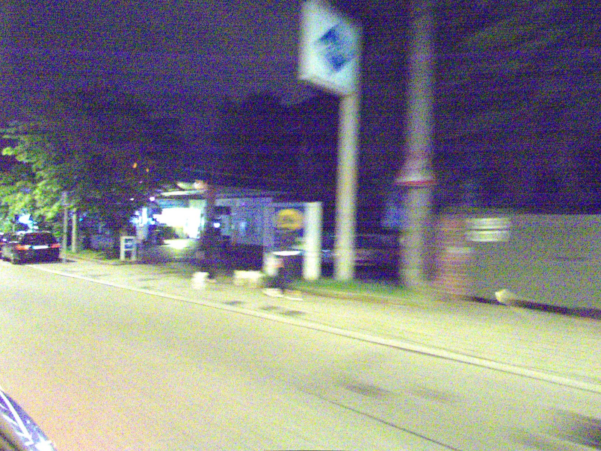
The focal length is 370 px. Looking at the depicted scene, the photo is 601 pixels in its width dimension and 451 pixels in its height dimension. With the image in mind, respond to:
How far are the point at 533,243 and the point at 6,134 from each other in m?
19.9

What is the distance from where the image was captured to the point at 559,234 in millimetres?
5765

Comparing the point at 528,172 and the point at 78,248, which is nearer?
the point at 528,172

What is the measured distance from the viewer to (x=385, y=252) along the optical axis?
50.1 ft

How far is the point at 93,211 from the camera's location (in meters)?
19.6

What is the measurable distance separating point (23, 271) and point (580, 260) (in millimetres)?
18198

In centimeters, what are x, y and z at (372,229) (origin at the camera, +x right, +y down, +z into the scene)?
(409, 24, 2128)

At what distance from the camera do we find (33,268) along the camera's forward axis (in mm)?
16130

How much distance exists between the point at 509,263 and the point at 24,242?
65.1 feet

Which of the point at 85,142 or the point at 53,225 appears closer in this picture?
the point at 85,142

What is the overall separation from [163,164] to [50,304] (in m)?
11.5

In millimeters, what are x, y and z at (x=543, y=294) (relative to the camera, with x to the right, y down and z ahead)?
(3915, 1079, 5940)

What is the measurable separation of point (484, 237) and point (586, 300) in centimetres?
174

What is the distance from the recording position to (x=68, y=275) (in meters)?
13.4

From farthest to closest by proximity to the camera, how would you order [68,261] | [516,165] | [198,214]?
[198,214]
[68,261]
[516,165]

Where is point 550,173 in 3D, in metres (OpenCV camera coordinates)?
(11.87, -2.41, 17.45)

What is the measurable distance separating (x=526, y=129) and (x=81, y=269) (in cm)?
1642

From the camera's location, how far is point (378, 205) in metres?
29.0

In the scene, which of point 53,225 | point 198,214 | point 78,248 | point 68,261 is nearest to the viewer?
point 68,261

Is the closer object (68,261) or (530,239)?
(530,239)

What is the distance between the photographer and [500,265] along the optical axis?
251 inches

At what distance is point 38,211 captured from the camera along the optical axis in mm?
23846

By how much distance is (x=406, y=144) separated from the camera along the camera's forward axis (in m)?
9.21
